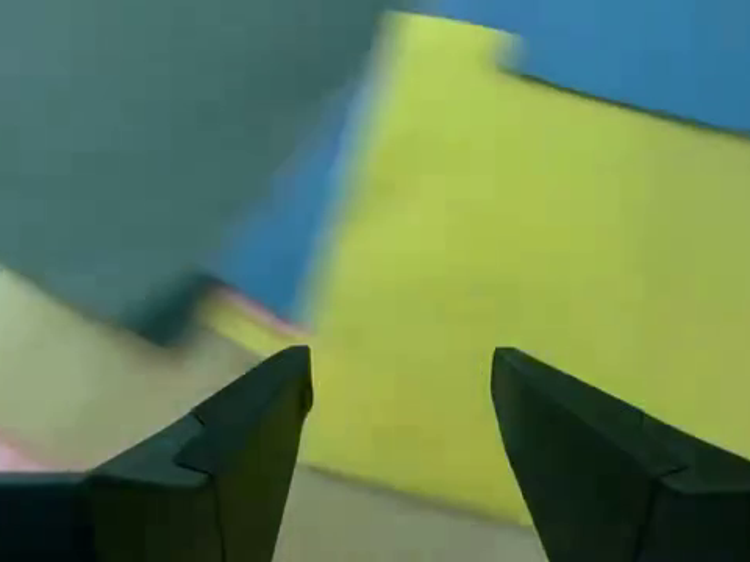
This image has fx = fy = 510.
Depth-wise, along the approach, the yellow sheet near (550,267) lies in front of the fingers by 10.4 cm.
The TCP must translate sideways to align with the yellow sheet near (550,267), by 7.4 cm to the right.
